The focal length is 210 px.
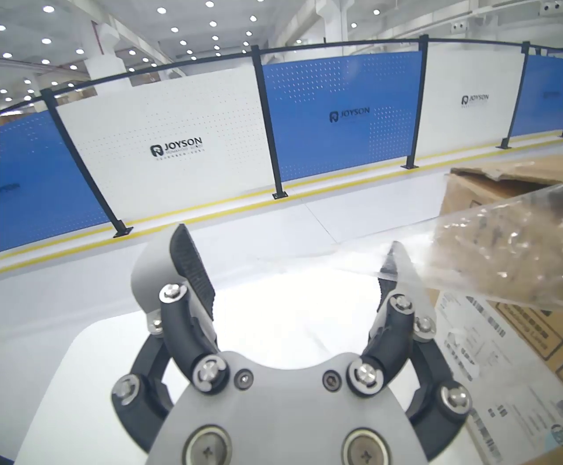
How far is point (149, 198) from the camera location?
72.57 inches

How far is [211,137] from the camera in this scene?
1.697 meters

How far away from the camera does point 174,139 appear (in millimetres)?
1638

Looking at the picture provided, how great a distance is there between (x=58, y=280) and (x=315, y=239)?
6.049 ft

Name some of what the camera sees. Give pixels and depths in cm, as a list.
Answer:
- box (467, 193): 11.7 cm

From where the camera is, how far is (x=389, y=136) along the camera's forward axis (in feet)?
6.528

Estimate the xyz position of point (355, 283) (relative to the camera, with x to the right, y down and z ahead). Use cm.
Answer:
(9.4, 6.5, 26.6)

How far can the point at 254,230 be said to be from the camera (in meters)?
1.633

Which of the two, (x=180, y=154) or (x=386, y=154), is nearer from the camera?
(x=180, y=154)

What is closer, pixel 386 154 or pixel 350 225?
pixel 350 225

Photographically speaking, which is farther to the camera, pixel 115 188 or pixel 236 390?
pixel 115 188

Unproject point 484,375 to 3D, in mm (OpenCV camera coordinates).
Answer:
(125, 89, 116)

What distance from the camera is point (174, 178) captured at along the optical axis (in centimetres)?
180.2

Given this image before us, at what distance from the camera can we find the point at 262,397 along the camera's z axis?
0.054 metres

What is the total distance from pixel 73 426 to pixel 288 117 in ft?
6.442

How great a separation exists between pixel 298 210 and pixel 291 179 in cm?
43.0

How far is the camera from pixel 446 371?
0.221ft

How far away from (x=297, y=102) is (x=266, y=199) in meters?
0.853
